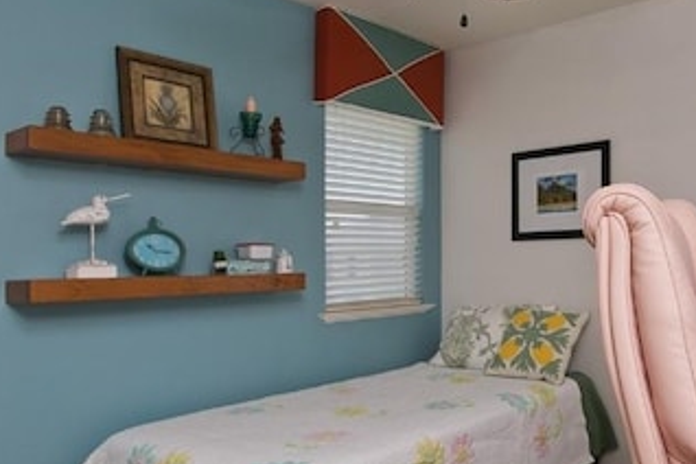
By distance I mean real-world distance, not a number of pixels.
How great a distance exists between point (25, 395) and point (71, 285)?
41 cm

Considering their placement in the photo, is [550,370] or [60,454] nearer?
[60,454]

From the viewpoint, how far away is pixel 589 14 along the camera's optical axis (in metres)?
3.27

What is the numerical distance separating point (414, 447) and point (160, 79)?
172cm

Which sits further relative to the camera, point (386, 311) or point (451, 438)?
point (386, 311)

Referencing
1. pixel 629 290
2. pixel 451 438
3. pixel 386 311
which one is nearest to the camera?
pixel 629 290

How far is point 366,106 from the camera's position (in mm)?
3533

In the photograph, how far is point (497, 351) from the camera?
10.7 feet

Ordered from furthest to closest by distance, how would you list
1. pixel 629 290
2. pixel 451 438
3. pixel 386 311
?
1. pixel 386 311
2. pixel 451 438
3. pixel 629 290

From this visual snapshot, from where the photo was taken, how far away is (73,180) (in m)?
2.65

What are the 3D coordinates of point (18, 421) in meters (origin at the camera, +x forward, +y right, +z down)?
(2.48, -1.07, 0.64)

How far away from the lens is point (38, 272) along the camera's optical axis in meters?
2.56

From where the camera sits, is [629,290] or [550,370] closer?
[629,290]

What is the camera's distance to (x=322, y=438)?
2230 mm

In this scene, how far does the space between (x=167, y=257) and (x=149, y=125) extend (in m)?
0.50

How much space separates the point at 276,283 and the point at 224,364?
40 cm

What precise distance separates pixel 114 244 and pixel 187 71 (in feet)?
2.46

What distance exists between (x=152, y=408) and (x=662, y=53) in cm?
270

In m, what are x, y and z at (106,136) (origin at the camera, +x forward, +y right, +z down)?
(2.55, -0.80, -0.32)

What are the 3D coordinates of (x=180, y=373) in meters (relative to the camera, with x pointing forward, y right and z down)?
(2.86, -0.64, 0.57)

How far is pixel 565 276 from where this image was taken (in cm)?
335

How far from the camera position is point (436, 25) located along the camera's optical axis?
357 cm

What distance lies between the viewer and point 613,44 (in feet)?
10.5
